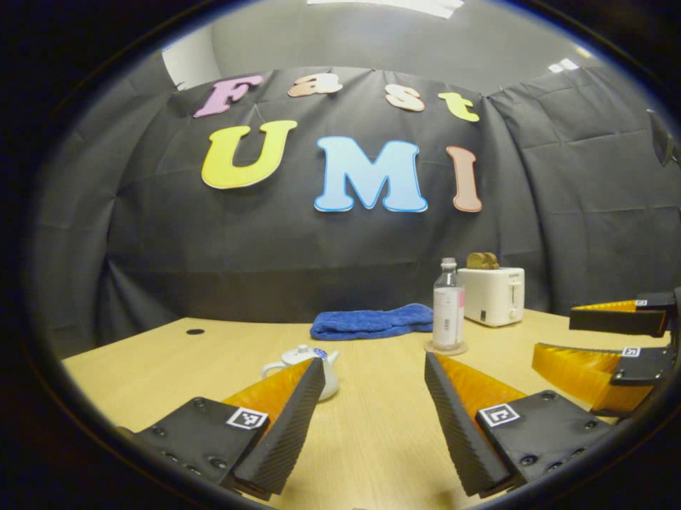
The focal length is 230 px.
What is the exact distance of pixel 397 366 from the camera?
0.354m

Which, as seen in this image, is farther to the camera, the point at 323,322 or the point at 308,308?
the point at 308,308

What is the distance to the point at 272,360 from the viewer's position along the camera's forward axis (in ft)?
1.312

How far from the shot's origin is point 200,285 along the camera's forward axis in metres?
0.661

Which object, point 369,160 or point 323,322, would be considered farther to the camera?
point 369,160

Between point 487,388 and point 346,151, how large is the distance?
81.2 centimetres

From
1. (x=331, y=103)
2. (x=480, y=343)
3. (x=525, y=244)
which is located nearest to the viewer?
(x=480, y=343)

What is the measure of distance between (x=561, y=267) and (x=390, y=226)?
25.58 inches

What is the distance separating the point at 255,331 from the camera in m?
0.598

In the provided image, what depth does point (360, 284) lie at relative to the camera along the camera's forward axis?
0.706 meters

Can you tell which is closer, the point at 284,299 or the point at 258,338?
the point at 258,338

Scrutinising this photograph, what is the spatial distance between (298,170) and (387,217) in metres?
0.351

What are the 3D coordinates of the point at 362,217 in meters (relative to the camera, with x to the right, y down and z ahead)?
(0.067, -0.135, 0.709)

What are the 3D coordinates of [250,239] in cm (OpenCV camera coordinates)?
(-28.6, -5.8, 67.8)

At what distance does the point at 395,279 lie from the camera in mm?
717

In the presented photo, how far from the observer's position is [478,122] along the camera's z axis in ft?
2.542

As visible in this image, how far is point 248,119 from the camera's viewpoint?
0.716m

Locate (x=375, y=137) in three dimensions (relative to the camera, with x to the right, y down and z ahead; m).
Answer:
(0.116, -0.502, 0.739)

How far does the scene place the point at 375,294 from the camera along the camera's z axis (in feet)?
2.332

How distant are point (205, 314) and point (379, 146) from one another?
917 millimetres

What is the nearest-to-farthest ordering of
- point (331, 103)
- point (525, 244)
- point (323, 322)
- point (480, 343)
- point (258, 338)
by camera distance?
point (480, 343) → point (258, 338) → point (323, 322) → point (525, 244) → point (331, 103)

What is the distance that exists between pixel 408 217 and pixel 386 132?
0.402 metres

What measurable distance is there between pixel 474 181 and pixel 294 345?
0.893 m
